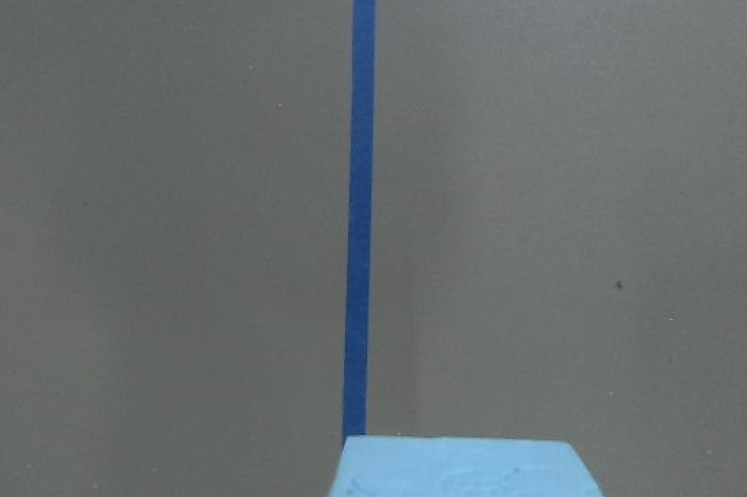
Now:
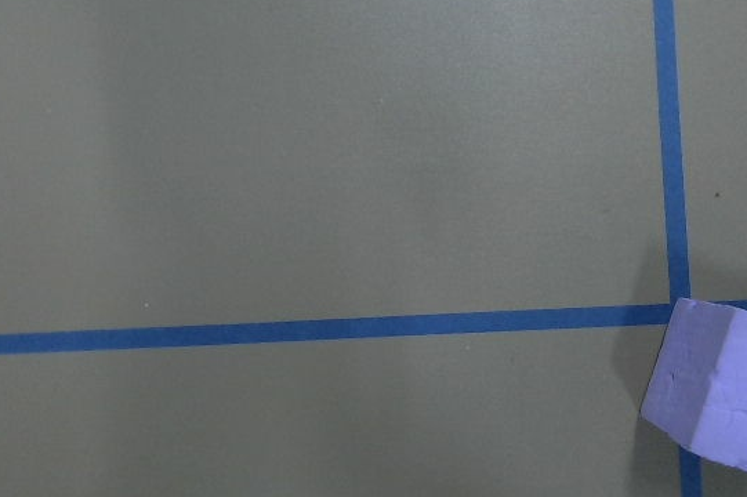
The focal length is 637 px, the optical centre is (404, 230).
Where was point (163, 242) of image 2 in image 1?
out of view
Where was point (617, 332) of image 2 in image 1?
out of view
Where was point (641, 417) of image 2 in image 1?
out of view
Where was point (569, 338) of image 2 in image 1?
out of view
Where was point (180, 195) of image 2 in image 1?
out of view
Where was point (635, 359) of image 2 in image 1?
out of view
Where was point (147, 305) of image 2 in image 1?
out of view
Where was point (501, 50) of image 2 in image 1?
out of view
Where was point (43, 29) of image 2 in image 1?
out of view
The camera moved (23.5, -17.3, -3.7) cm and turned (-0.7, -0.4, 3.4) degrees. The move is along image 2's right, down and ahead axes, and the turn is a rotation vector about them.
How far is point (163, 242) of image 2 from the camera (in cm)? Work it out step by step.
In image 1: out of view, so can't triangulate
Depth by eye ≈ 31.8 cm
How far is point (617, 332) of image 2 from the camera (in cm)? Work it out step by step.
In image 1: out of view, so can't triangulate
Depth by eye ≈ 31.1 cm
